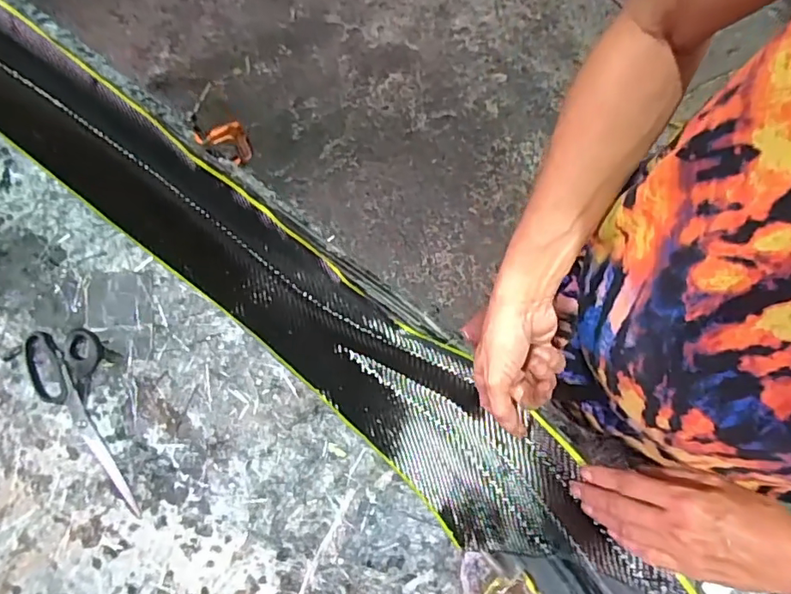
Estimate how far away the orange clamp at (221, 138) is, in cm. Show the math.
Endpoints: (197, 143), (245, 130)
Actual size ≈ 6.4 cm
Size in pixels = √((245 − 197)² + (143 − 130)²) = 50 px
Focal length ≈ 520 px
Depth = focal length × actual size / size in pixels = 520 × 6.4 / 50 = 66.6 cm
